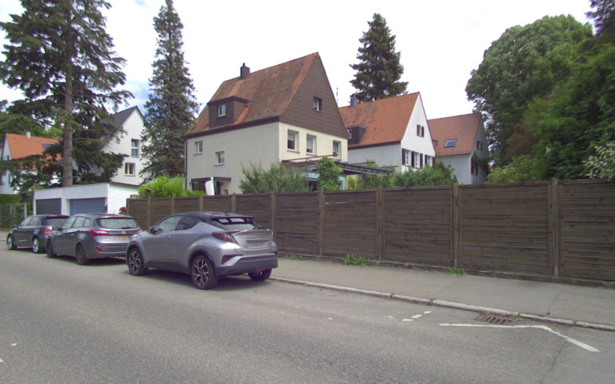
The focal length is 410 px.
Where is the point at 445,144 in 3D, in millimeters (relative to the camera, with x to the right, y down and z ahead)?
(15565, -5195, 47486)

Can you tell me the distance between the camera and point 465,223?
9186mm

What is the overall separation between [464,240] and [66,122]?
3060 centimetres

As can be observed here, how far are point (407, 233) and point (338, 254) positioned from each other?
207 cm

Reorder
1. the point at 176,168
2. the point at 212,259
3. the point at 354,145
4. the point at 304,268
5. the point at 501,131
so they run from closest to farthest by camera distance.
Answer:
the point at 212,259
the point at 304,268
the point at 176,168
the point at 354,145
the point at 501,131

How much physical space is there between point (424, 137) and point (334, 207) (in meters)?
29.4

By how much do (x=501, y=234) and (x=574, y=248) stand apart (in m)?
1.27

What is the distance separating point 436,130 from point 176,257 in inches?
1802

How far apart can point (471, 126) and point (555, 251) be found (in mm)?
42314

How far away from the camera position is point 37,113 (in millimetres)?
33355

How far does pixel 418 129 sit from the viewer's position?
3755 centimetres

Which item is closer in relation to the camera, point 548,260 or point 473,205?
point 548,260

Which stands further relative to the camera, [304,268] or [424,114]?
[424,114]

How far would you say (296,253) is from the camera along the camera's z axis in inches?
477

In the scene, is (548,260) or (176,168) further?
(176,168)

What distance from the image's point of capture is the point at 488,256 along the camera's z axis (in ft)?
29.1

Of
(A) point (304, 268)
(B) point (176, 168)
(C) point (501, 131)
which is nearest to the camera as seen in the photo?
(A) point (304, 268)

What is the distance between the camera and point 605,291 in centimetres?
722

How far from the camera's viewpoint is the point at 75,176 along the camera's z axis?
3635 cm

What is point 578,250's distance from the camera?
7.90 meters

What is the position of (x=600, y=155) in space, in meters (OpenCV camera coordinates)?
(5.67, -0.69, 8.27)

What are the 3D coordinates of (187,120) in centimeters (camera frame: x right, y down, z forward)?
(-1048, -603, 3502)

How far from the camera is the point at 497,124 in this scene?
49.2 m
